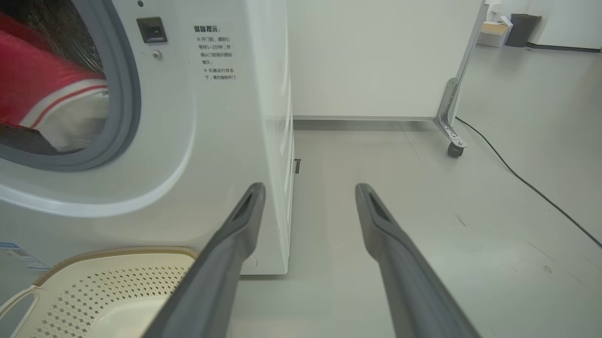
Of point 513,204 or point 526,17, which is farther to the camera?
point 526,17

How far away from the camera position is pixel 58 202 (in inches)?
13.03

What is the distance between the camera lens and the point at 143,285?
1.334 feet

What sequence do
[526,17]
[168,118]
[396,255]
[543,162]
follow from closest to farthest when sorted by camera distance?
1. [396,255]
2. [168,118]
3. [543,162]
4. [526,17]

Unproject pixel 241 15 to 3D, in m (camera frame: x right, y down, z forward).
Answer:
(-0.045, -0.118, 0.176)

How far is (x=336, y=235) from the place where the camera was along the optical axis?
554 mm

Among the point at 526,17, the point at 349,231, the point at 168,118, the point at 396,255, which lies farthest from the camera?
the point at 526,17

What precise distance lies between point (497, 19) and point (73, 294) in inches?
140.71

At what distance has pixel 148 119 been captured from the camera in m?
0.250

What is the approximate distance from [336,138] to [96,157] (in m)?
0.745

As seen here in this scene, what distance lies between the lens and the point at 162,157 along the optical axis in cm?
28.1

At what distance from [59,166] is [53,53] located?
146mm

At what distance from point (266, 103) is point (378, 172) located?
58.8 centimetres

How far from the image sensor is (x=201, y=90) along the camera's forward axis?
0.212 metres

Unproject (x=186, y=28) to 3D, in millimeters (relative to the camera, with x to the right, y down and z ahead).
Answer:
(-90, -111, 180)

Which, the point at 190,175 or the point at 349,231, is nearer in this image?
the point at 190,175

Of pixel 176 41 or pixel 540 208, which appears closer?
pixel 176 41

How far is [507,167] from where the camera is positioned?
0.753 metres

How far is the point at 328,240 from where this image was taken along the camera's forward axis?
0.544m

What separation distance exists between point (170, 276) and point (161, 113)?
0.308 m

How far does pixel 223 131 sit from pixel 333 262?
38.8 cm

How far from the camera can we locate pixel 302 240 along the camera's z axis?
546mm

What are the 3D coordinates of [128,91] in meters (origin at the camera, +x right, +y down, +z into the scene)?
(-0.172, -0.077, 0.227)
